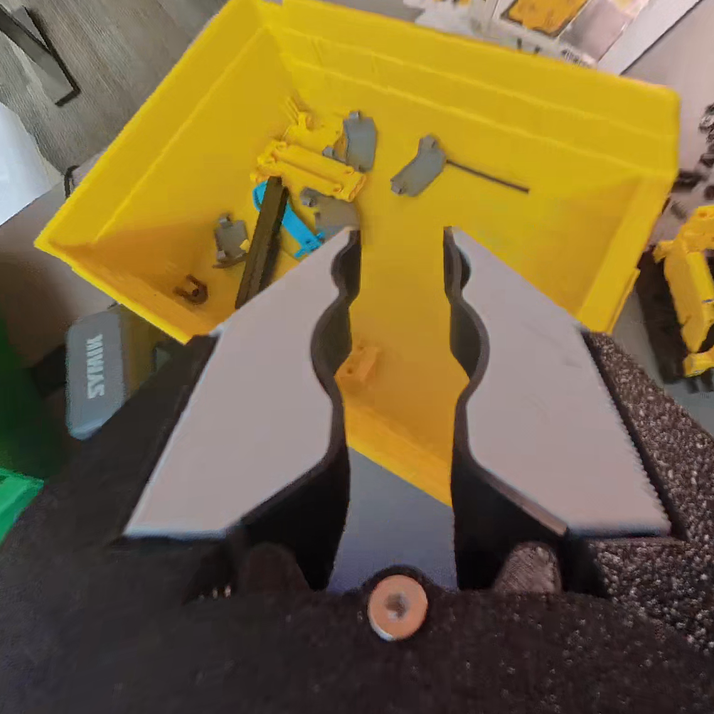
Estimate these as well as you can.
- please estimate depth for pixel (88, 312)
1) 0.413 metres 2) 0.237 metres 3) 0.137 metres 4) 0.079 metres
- 1) 0.413 metres
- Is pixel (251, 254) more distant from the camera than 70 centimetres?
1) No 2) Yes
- 1) No
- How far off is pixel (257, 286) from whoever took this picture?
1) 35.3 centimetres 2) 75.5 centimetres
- 1) 35.3 centimetres
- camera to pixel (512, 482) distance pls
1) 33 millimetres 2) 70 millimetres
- 2) 70 millimetres
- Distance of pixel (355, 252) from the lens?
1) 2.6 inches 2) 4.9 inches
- 2) 4.9 inches
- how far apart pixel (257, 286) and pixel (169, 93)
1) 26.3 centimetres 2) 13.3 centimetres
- 2) 13.3 centimetres
